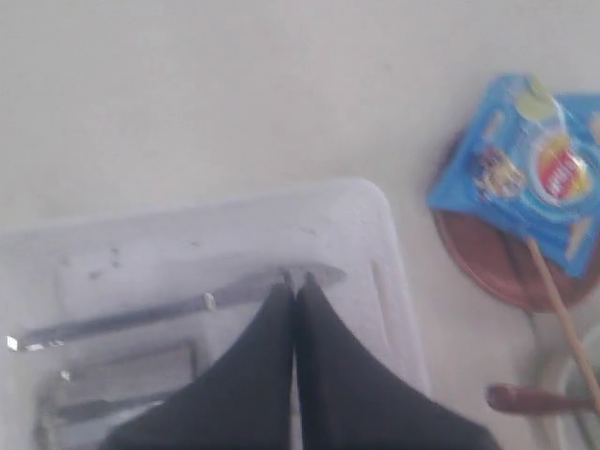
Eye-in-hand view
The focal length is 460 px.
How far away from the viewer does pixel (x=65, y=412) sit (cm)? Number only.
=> 30.2
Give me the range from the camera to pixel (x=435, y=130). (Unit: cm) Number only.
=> 40.6
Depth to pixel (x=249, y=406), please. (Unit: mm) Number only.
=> 62
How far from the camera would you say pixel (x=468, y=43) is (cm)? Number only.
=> 43.2
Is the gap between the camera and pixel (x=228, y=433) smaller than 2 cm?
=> no
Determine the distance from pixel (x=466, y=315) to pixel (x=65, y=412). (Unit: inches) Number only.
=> 11.9
